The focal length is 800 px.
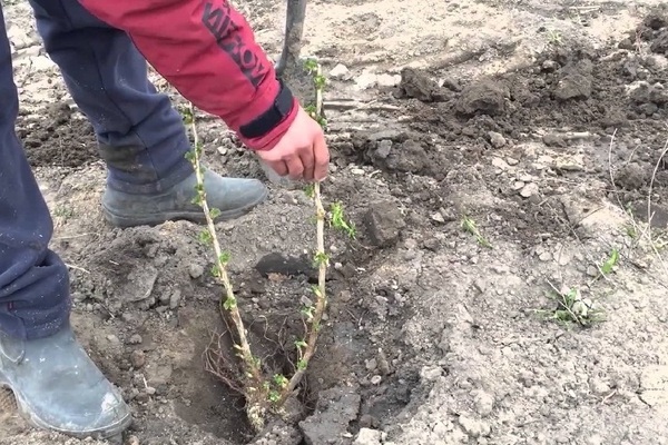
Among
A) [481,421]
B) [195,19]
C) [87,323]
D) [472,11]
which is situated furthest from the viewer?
[472,11]

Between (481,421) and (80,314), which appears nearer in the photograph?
(481,421)

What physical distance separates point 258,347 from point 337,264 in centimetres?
38

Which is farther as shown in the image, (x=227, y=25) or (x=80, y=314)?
(x=80, y=314)

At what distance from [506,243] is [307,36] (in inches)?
70.4

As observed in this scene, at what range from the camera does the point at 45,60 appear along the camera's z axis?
155 inches

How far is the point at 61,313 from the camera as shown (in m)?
2.21

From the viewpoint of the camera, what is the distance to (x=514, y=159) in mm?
3021

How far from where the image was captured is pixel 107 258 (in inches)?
105

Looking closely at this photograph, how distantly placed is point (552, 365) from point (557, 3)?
2.41 meters

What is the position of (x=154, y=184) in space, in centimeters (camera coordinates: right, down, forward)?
(-64, -14, 285)

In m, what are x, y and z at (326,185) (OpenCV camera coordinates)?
(-0.03, -0.14, 2.95)

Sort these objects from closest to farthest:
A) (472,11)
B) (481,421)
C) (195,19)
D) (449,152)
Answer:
(195,19), (481,421), (449,152), (472,11)

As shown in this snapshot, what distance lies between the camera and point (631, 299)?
7.86 ft

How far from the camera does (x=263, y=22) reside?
4090 millimetres

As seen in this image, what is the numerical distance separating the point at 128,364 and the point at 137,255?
1.39 feet

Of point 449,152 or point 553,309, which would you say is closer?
point 553,309

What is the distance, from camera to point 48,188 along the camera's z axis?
3.15 meters

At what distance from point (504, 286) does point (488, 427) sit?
0.54m

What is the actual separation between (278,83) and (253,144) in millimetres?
153

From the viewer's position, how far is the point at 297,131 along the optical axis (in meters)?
1.85

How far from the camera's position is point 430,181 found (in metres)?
2.96

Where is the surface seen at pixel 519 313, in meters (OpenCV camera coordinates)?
(0.56, 0.27, 2.40)
